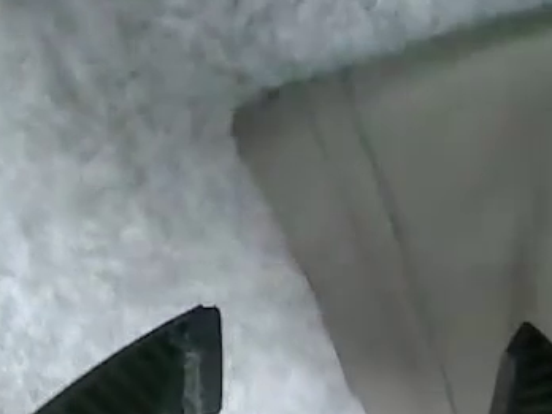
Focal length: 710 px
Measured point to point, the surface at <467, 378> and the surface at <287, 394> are 1.7 in apart.
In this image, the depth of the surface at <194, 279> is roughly 5.9 in.
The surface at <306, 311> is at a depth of 5.9 in.
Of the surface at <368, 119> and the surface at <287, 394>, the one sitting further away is the surface at <287, 394>.
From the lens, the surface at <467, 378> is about 6.1 in away.
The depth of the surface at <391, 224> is 5.2 in.
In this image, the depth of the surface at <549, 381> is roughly 4.2 in.
